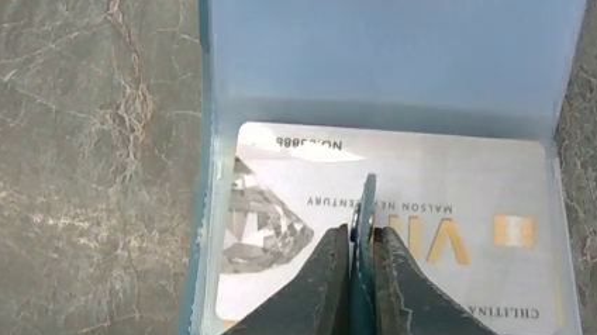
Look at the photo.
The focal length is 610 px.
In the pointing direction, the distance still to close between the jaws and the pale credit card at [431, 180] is 0.8in.
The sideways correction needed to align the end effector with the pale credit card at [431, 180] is 0.7in to the right.
